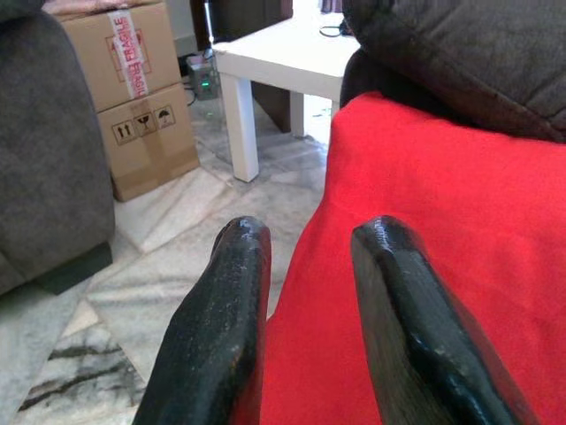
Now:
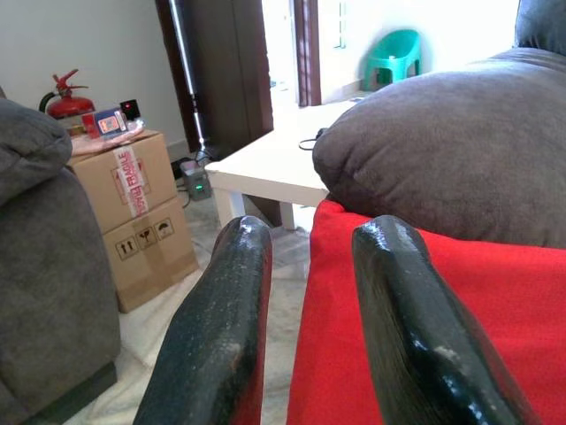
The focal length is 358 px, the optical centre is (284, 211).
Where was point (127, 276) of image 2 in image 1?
[124, 163]
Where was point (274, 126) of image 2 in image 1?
[293, 13]
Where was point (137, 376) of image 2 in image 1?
[132, 260]
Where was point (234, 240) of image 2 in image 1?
on the gripper
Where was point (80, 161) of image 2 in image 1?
[70, 20]
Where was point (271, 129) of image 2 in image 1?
[290, 16]
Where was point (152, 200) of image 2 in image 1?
[152, 82]
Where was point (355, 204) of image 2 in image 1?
[388, 49]
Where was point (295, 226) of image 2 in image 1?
[305, 133]
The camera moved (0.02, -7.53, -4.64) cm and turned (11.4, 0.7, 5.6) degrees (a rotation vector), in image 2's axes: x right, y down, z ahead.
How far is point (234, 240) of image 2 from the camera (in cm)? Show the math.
In image 1: it moves with the camera, so can't triangulate
Estimated depth ≈ 8.5 cm
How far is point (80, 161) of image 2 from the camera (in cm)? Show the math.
In image 1: (70, 20)
Lens distortion: small
Without the rotation = (70, 20) rotated by (-11.4, -0.7, -5.6) degrees = (67, 122)
Disparity in y = 122 - 161 = -39 px
Pixels from centre = 122 - 211 = -89 px
Depth = (focal length * move down - pixels from centre * move ahead) / disparity = (358 * (-7.53) - (-89) * (-4.64)) / (-39) = (-2695.74 - 412.96) / (-39) = -3108.7 / (-39) = 79.7 cm
